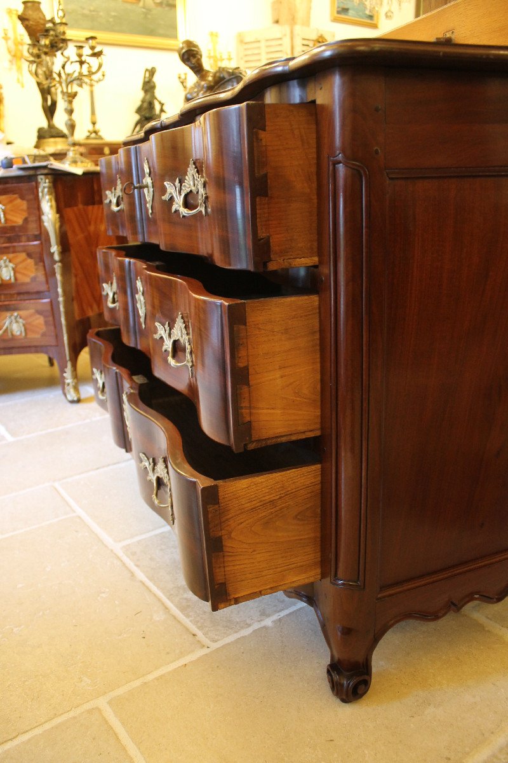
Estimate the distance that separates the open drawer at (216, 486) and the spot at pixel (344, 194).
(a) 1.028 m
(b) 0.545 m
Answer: (b)
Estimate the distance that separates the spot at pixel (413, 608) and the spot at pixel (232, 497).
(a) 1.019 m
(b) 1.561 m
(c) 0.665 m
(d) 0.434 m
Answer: (d)
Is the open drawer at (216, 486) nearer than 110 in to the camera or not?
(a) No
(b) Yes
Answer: (b)
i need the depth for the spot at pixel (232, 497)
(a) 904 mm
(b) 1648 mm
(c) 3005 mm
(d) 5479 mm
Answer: (b)
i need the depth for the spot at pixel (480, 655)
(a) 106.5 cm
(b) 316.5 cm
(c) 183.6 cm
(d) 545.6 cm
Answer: (c)
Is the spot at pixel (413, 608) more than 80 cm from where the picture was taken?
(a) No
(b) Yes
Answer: (b)
